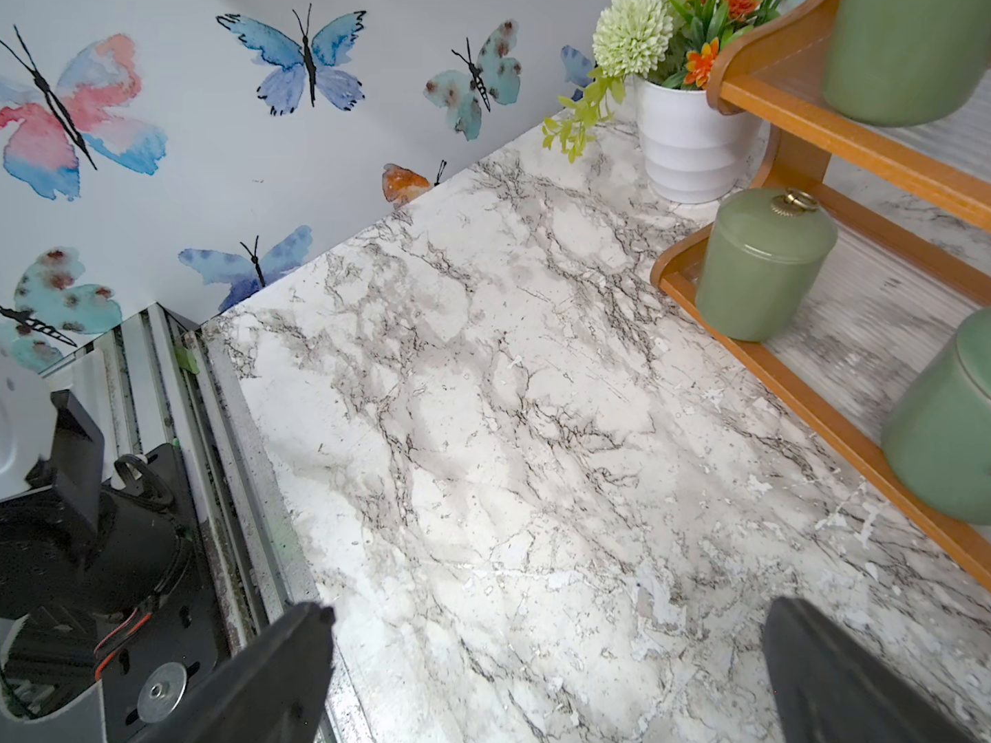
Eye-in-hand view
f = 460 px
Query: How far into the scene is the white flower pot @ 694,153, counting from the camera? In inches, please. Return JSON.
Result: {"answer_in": 16.0}
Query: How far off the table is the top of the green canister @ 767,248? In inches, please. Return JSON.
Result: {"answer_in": 4.3}
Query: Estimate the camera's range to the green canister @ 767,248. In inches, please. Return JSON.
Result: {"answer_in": 11.3}
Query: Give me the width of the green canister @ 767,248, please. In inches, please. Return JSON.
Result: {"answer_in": 2.8}
